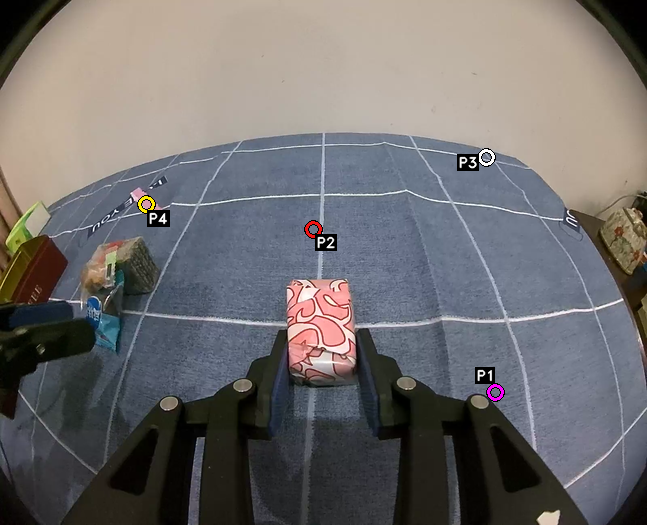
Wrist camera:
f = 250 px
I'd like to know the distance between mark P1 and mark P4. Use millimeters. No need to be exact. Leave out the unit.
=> 370
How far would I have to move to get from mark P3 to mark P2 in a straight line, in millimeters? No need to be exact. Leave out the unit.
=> 301
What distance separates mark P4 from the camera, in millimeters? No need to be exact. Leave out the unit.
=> 240
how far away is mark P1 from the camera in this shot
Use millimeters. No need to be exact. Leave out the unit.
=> 100
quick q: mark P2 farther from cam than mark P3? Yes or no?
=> no
